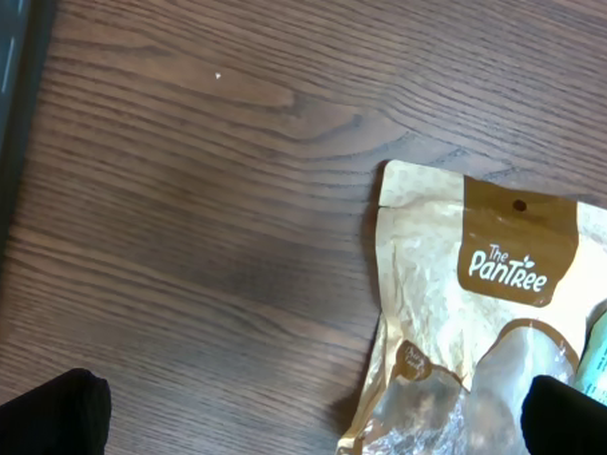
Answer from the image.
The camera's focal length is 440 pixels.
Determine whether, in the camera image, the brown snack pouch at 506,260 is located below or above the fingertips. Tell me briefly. In the camera image, the brown snack pouch at 506,260 is above the fingertips.
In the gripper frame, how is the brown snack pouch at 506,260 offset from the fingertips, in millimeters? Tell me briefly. Move 103 mm right, 37 mm down and 130 mm forward.
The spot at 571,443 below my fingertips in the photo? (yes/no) Yes.
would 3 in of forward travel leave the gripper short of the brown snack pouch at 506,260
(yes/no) yes
